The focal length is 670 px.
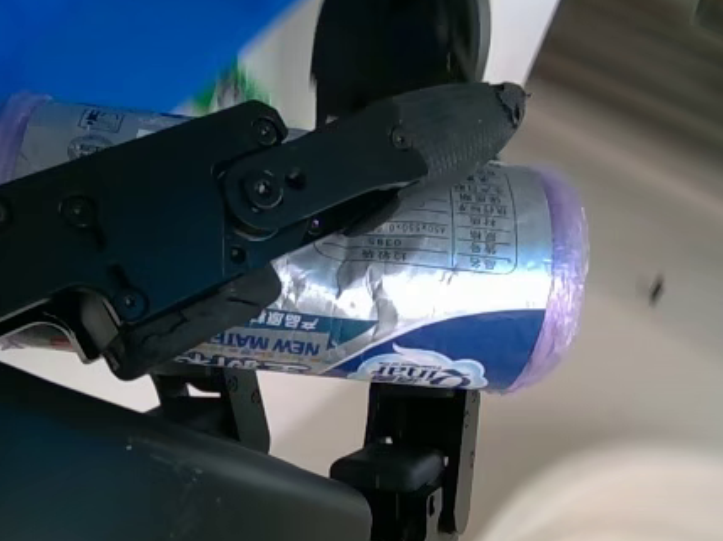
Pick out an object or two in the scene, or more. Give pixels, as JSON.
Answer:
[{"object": "roll", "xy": [415, 314]}]

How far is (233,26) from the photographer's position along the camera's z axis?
0.328 metres

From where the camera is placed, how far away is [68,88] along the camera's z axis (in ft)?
0.932

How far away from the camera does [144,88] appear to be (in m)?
0.301

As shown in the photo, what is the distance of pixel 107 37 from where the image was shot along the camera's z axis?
0.298 metres

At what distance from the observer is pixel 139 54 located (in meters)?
0.303

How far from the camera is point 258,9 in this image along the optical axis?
33.6 centimetres
